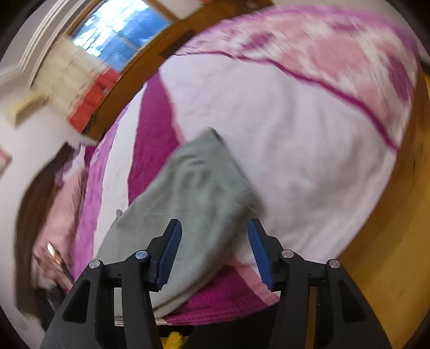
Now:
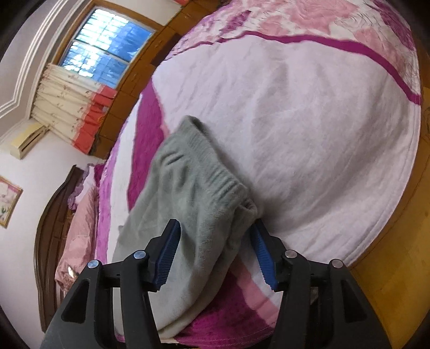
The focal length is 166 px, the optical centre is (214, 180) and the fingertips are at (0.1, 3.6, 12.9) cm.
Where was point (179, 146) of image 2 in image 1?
[201, 152]
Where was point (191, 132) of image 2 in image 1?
[213, 143]
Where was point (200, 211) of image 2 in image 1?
[218, 207]
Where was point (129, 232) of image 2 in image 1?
[132, 218]
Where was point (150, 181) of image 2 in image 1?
[166, 175]
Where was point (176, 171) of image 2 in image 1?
[198, 173]
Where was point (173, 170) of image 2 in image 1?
[194, 171]
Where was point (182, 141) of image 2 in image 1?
[204, 149]
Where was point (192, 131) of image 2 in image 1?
[214, 143]
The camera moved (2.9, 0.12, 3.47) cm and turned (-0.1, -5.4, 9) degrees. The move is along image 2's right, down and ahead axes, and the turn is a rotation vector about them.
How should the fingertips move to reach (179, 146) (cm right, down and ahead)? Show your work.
Match in image 1: (201, 152)
Lens distortion: small
Corrected for the turn = (201, 152) rotated by (0.1, 5.4, -9) degrees = (212, 153)
Shift in x = 212 − 179 = 33 px
Pixels from centre = 212 − 214 = -2 px
Depth = (focal length × move right − pixels from centre × move ahead) / shift = (166 × 2.9 − (-2) × 3.47) / 33 = (481.4 − (-6.94)) / 33 = 488.34 / 33 = 14.8 cm
Right of the camera ≈ -3.3 cm
Down from the camera ≈ -3.1 cm
From the fingertips = (right, down, depth) − fingertips = (-3.3, -3.1, 14.8) − (0.1, 3.6, 12.9) = (-3.4, -6.7, 1.9) cm
Between the fingers? no
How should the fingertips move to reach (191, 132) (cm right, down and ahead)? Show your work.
Match in image 1: (213, 143)
Lens distortion: small
Corrected for the turn = (213, 143) rotated by (0.1, 5.4, -9) degrees = (223, 142)
Shift in x = 223 − 191 = 32 px
Pixels from centre = 223 − 214 = 9 px
Depth = (focal length × move right − pixels from centre × move ahead) / shift = (166 × 2.9 − 9 × 3.47) / 32 = (481.4 − 31.23) / 32 = 450.17 / 32 = 14.1 cm
Right of the camera ≈ -2.1 cm
Down from the camera ≈ -4.2 cm
From the fingertips = (right, down, depth) − fingertips = (-2.1, -4.2, 14.1) − (0.1, 3.6, 12.9) = (-2.2, -7.8, 1.2) cm
Between the fingers? no
